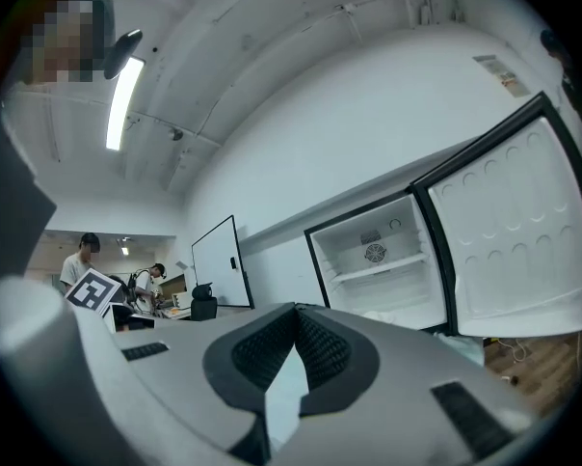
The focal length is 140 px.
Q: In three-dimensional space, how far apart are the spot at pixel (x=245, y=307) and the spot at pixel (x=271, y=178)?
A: roughly 1.21 m
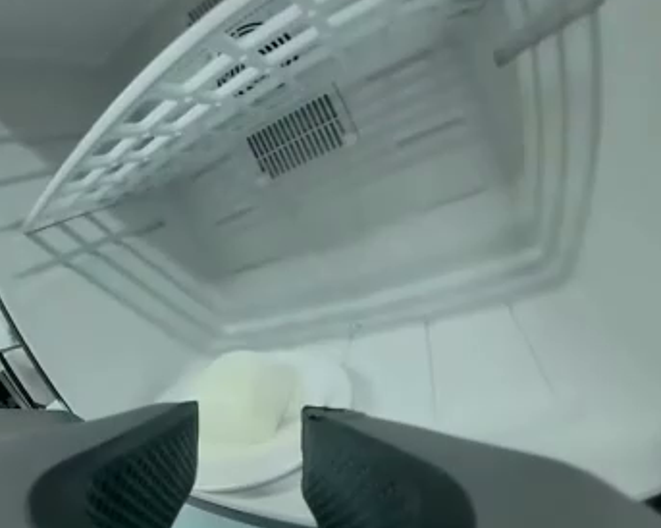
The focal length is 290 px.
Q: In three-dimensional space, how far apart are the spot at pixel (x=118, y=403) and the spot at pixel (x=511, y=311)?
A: roughly 0.32 m
